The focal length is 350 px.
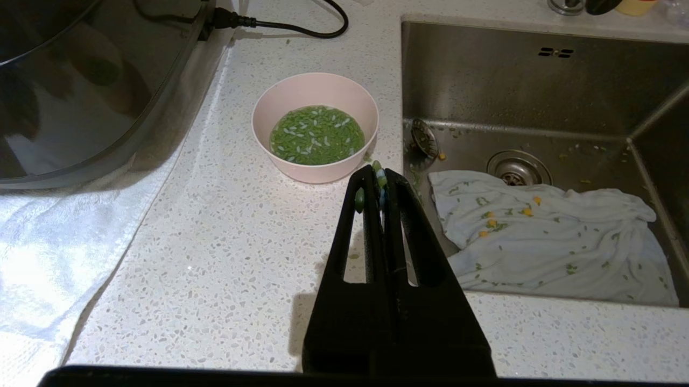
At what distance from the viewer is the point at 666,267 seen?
54.4 cm

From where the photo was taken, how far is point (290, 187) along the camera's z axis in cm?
34.4

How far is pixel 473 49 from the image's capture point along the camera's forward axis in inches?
21.39

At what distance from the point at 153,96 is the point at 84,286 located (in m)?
0.169

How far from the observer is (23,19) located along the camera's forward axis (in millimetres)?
195

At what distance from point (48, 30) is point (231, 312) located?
0.728ft

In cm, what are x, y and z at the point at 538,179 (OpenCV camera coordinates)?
(34.2, -2.5, 61.9)

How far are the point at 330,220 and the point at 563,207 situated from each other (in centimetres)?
45.0

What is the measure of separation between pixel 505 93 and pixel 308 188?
440mm

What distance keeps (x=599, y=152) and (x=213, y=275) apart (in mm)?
703

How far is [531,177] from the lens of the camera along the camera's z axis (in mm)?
620

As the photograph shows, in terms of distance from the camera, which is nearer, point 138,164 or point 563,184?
point 138,164

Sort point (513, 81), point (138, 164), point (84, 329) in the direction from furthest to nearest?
point (513, 81), point (138, 164), point (84, 329)

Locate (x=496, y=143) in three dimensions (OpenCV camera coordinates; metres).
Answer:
(0.280, -0.095, 0.652)

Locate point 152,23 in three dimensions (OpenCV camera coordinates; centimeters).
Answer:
(-16.0, -14.1, 28.7)

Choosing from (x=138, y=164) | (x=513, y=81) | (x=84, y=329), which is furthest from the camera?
(x=513, y=81)

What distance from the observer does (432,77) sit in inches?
23.25

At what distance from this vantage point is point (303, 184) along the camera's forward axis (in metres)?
0.347

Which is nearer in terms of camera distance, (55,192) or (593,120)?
(55,192)

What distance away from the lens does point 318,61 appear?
1.458 ft

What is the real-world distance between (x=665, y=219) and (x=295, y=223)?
642 millimetres

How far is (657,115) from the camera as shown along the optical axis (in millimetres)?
615

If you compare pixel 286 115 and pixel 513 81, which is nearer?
pixel 286 115
